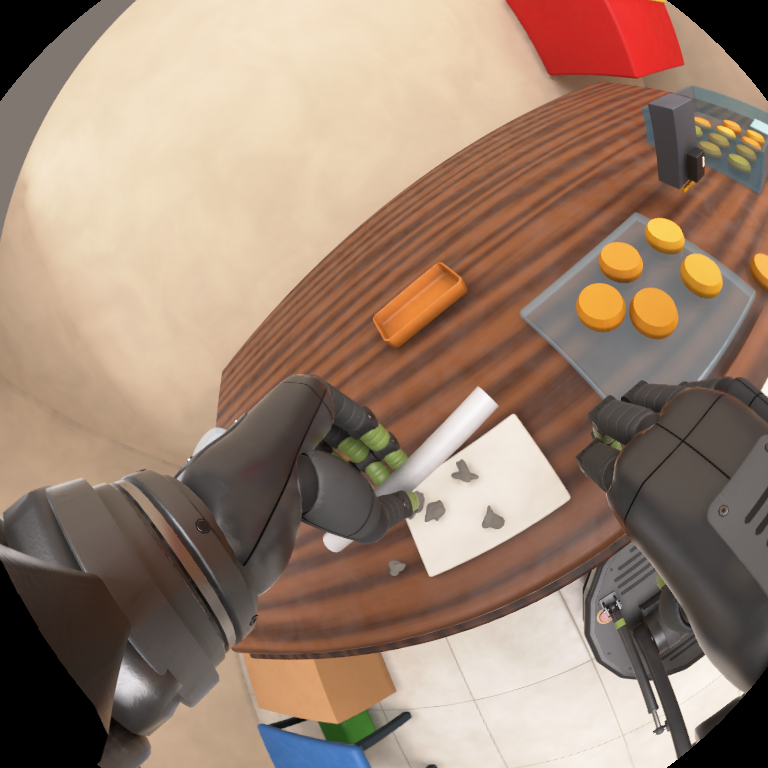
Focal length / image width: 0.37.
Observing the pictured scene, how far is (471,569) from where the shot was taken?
0.856ft

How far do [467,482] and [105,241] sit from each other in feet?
5.487

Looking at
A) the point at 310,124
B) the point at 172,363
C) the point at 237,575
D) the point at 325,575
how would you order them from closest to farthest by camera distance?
the point at 237,575
the point at 325,575
the point at 310,124
the point at 172,363

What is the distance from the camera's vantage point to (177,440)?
1765 mm

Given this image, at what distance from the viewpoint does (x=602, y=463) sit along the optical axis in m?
0.087

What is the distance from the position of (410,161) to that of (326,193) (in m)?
0.427

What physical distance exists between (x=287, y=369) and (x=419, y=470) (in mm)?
581

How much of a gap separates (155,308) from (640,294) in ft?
5.724

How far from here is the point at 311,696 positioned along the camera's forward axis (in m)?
0.556

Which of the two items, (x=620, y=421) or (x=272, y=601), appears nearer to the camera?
(x=620, y=421)

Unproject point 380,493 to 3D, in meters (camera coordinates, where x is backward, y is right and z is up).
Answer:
(-0.181, -0.002, -0.072)

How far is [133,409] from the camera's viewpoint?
56.58 inches

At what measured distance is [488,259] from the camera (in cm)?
44.2

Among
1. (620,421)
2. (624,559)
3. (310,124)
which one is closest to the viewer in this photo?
(620,421)

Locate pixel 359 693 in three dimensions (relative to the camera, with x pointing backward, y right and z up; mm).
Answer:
(-614, -91, -1146)

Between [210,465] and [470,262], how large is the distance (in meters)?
0.505

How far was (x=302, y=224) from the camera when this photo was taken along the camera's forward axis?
3.758ft

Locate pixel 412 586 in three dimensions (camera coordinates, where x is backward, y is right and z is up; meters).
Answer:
(-0.288, 0.035, -0.245)

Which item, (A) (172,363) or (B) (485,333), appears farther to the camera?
(A) (172,363)

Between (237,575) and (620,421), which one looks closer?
(237,575)

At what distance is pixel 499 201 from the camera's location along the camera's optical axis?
49.2 centimetres

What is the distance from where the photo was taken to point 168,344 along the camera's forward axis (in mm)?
1278

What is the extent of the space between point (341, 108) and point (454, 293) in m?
1.123
